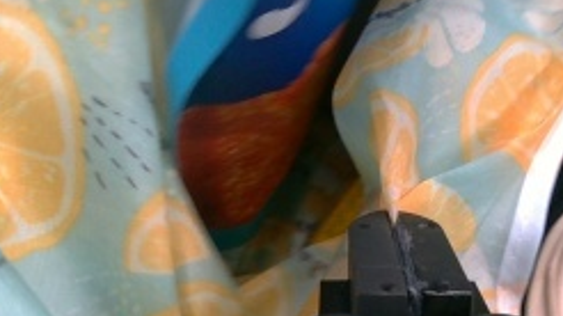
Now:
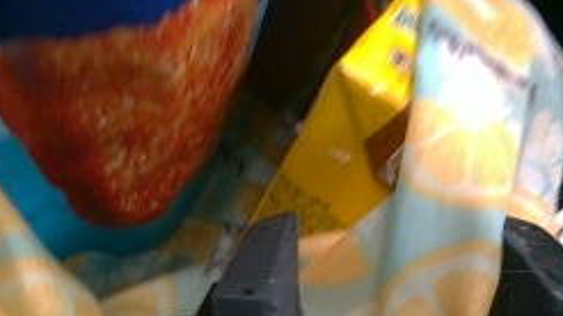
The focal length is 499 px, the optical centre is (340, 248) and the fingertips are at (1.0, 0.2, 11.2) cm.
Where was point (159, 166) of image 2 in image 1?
[261, 180]
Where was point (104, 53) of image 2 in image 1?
[251, 108]
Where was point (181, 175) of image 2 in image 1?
[274, 185]
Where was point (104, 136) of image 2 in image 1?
[231, 160]
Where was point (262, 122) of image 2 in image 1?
[322, 134]
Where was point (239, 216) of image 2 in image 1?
[308, 215]
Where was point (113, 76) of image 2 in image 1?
[250, 121]
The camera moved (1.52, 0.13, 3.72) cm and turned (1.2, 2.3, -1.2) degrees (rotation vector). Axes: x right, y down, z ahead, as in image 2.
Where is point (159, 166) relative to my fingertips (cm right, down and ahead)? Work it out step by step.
In image 1: (261, 180)
Lens distortion: small
With the camera's turn undone = (261, 180) rotated by (-1.2, -2.3, 1.2) degrees = (242, 188)
Disparity in x = 242 - 159 = 83 px
Pixels from centre = 242 - 340 = -98 px
Depth = (focal length * move right - pixels from centre * move ahead) / disparity = (499 * 1.52 - (-98) * 3.72) / 83 = (758.48 - (-364.56)) / 83 = 1123.04 / 83 = 13.5 cm
Right of the camera = (x - centre x) * depth / focal length = (159 - 340) * 13.5 / 499 = -4.9 cm
Down from the camera = (y - centre y) * depth / focal length = (166 - 248) * 13.5 / 499 = -2.2 cm
Offset = (right, down, depth) - fingertips = (-4.9, -2.2, 13.5) - (1.0, 0.2, 11.2) = (-5.9, -2.4, 2.3) cm
If I closed now, would that point be between the fingertips? no
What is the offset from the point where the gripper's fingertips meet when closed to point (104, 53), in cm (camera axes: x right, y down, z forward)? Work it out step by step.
In image 1: (251, 108)
Lens distortion: small
With the camera's turn undone = (251, 108) rotated by (-1.2, -2.3, 1.2) degrees = (234, 116)
Disparity in x = 234 - 104 = 130 px
Pixels from centre = 234 - 340 = -106 px
Depth = (focal length * move right - pixels from centre * move ahead) / disparity = (499 * 1.52 - (-106) * 3.72) / 130 = (758.48 - (-394.32)) / 130 = 1152.8 / 130 = 8.9 cm
Right of the camera = (x - centre x) * depth / focal length = (104 - 340) * 8.9 / 499 = -4.2 cm
Down from the camera = (y - centre y) * depth / focal length = (53 - 248) * 8.9 / 499 = -3.5 cm
Offset = (right, down, depth) - fingertips = (-4.2, -3.5, 8.9) - (1.0, 0.2, 11.2) = (-5.2, -3.7, -2.3) cm
If I closed now, would that point be between the fingertips? no
